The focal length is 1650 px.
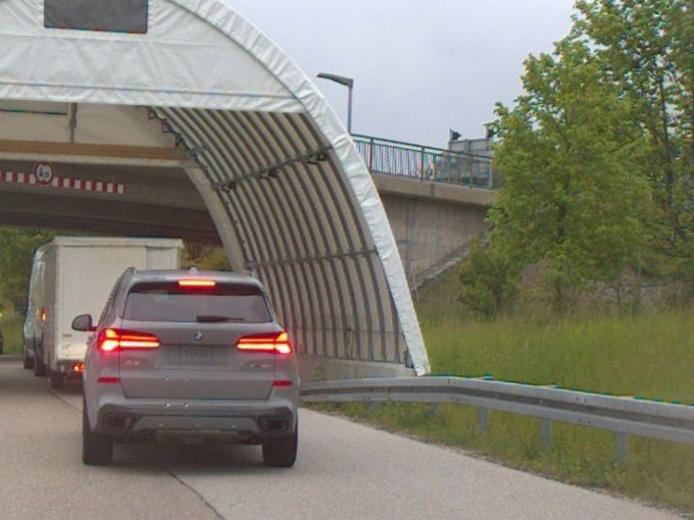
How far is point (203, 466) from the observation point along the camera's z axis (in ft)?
49.1

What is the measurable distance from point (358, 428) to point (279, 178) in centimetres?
1166

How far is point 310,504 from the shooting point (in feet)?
40.1

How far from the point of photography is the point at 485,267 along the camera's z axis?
46400 millimetres

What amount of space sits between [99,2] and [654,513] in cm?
1548

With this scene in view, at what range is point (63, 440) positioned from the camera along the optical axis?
17.2 metres

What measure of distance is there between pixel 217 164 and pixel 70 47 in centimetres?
1006

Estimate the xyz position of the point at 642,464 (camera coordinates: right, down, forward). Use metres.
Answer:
(2.76, 1.83, 15.64)

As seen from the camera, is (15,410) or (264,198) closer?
(15,410)

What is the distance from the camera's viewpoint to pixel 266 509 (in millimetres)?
11905

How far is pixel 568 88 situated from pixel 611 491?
79.4 ft

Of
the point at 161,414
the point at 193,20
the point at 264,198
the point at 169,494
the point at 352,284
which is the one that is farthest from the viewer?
the point at 264,198

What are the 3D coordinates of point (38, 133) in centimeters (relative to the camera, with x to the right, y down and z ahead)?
(-657, -257, 3480)

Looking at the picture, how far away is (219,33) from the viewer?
25.7 metres

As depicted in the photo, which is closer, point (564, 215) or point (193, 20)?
point (193, 20)

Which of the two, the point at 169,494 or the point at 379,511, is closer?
the point at 379,511

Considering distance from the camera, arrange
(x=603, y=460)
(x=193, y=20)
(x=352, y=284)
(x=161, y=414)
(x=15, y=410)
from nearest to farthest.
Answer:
1. (x=161, y=414)
2. (x=603, y=460)
3. (x=15, y=410)
4. (x=193, y=20)
5. (x=352, y=284)

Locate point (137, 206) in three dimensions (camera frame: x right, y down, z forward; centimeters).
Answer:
(-729, -177, 5683)

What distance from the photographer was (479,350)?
88.2 ft

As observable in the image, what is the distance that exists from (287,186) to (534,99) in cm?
840

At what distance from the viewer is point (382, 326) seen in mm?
28115

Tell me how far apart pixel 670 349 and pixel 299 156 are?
10514 mm

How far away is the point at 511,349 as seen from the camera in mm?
25221
